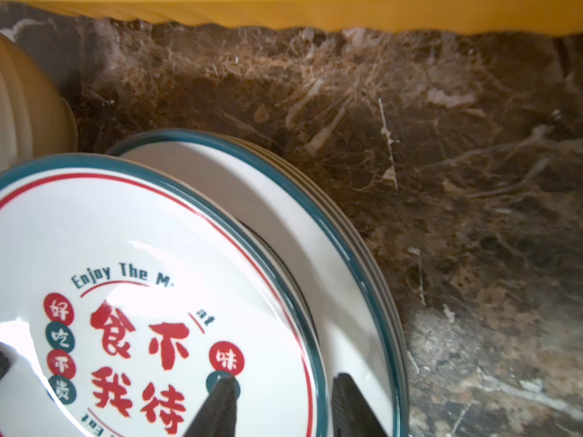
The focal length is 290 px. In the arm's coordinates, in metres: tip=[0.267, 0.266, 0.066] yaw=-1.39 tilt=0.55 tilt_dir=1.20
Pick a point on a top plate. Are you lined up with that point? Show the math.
Top plate: at (123, 247)
Going straight down, the gripper lands at: (295, 371)
Error right in the image: about -0.082 m
Error up in the image: about 0.034 m
Image right, in the arm's axes = (cos(yaw), sin(yaw)) = (cos(-1.39), sin(-1.39)) = (0.180, -0.984)
Image up, in the arm's axes = (-sin(yaw), cos(yaw)) = (0.984, 0.180)
Move = error right * image right + error up * image up = -0.082 * (0.180, -0.984) + 0.034 * (0.984, 0.180) = (0.019, 0.087) m
New position = tip + move = (0.267, 0.266) + (0.019, 0.087) = (0.286, 0.353) m
Length of the move = sqrt(0.019^2 + 0.087^2) = 0.089 m
Lined up (within 0.02 m)? 0.089 >= 0.02, so no
